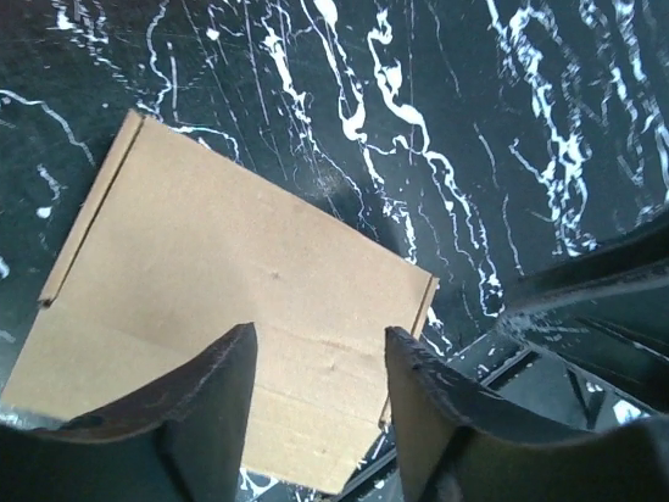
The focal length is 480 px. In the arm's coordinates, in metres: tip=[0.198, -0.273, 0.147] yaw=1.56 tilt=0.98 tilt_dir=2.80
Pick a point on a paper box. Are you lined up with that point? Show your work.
Paper box: pixel (185, 246)
Going straight down, the gripper lands at: (215, 316)
Error right in the picture ≈ -0.026 m
Error up in the picture ≈ 0.034 m
Picture right, in the arm's axes = (cos(yaw), sin(yaw)) = (cos(1.56), sin(1.56)) = (0.011, 1.000)
Picture up, in the arm's axes = (-sin(yaw), cos(yaw)) = (-1.000, 0.011)
Move = error right · picture right + error up · picture up = -0.026 · (0.011, 1.000) + 0.034 · (-1.000, 0.011) = (-0.034, -0.026) m
Target = tip + move = (0.198, -0.273) + (-0.034, -0.026) = (0.164, -0.299) m
Distance to move = √((-0.034)² + (-0.026)²) = 0.043 m
Lined up (within 0.02 m)? 0.043 ≥ 0.02, so no
